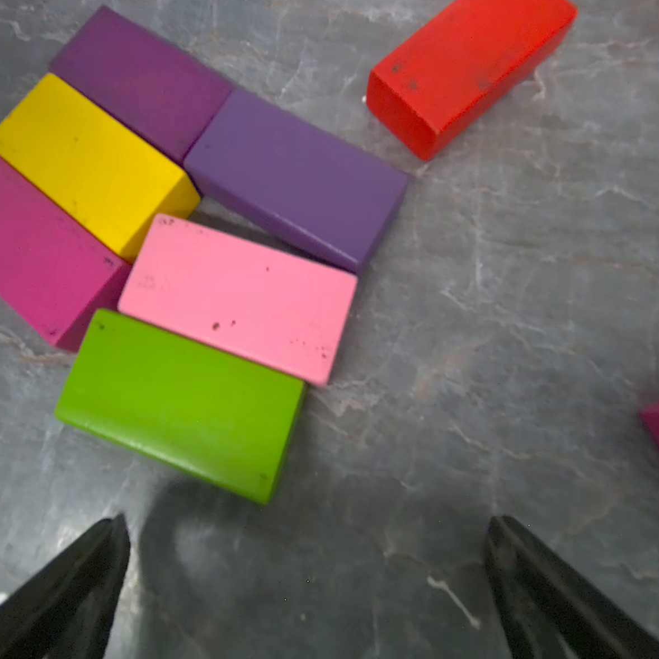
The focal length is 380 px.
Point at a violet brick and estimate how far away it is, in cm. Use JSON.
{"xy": [292, 173], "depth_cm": 10.8}
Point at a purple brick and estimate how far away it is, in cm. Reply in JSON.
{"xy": [140, 75], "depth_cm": 12.0}
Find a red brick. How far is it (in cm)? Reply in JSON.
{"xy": [466, 64], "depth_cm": 11.2}
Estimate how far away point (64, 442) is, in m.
0.110
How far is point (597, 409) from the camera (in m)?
0.103
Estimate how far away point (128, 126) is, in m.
0.118
